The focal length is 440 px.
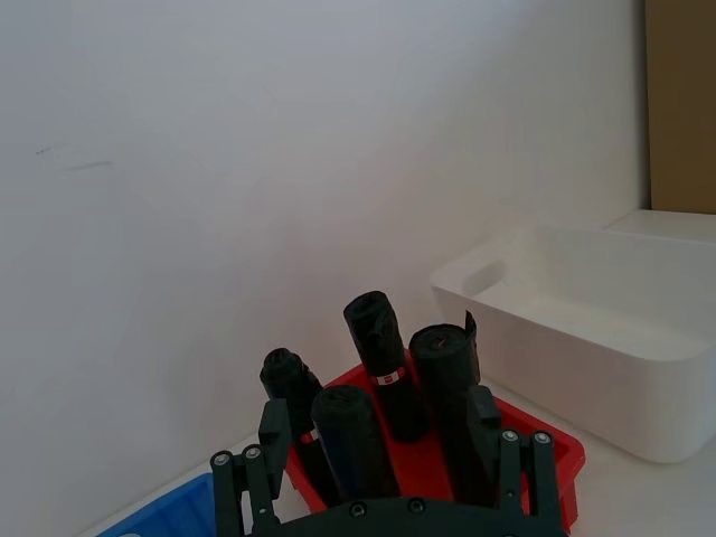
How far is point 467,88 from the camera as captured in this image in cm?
60.1

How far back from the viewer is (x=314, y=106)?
505 mm

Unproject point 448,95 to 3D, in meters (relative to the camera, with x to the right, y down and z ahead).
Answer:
(0.118, -0.223, 0.588)

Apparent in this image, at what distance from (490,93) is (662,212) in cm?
41.1

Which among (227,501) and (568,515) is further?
(568,515)

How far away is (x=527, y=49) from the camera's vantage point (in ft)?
2.091

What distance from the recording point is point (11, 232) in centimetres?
38.7

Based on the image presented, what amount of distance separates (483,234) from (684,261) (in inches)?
10.40

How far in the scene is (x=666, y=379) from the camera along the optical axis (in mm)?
305

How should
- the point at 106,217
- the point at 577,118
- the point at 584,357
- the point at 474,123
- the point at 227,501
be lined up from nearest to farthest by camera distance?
the point at 227,501, the point at 584,357, the point at 106,217, the point at 474,123, the point at 577,118

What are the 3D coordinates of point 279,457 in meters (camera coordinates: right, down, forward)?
(-0.028, 0.068, 0.154)

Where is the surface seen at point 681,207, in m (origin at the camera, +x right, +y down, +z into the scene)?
(0.552, -0.094, 0.748)

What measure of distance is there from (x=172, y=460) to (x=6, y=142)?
1.168 ft

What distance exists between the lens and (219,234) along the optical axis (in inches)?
18.76

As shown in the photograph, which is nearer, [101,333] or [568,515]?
[568,515]

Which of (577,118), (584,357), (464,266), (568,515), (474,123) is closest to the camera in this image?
(568,515)

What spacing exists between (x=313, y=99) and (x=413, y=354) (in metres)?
0.328

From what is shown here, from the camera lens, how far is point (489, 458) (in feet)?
0.486

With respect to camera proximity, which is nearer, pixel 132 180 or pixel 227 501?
pixel 227 501

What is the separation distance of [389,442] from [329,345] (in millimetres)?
153

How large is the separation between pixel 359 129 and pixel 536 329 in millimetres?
309

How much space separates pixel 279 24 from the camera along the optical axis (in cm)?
47.1

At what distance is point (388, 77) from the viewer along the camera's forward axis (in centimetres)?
54.3
